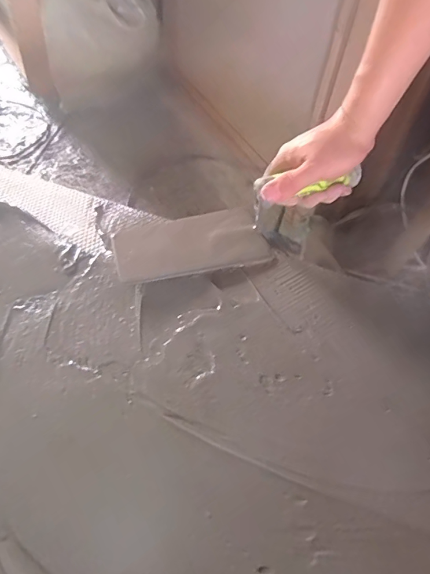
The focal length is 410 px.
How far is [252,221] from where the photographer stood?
0.515m

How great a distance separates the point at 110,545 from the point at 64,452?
89mm

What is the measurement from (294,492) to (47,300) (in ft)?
1.067

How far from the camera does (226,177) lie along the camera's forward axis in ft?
3.367

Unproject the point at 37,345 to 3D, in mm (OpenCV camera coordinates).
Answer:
(-189, 63, 437)

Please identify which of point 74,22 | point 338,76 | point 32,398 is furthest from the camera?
point 74,22

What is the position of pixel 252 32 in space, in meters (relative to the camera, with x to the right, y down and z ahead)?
(0.079, -0.540, 0.875)

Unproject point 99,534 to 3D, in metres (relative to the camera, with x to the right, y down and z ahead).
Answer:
(-0.095, 0.202, 0.335)

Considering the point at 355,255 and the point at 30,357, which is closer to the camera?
the point at 30,357

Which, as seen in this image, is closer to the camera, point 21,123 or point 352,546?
point 352,546

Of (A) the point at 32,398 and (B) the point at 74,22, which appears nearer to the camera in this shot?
(A) the point at 32,398

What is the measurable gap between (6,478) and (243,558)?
0.713ft

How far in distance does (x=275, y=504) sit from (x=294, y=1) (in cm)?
92.3

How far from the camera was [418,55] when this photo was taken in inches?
14.76

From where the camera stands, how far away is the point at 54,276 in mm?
483

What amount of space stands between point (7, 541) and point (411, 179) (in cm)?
83.2

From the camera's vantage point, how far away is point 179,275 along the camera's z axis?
46.0 cm

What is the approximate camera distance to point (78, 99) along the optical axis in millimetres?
1123

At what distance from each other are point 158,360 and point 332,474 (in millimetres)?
192

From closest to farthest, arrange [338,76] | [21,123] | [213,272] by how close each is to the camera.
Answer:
[213,272] < [338,76] < [21,123]

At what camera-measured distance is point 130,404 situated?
1.298ft

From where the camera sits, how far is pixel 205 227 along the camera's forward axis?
498 mm

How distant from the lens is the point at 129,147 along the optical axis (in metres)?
1.134
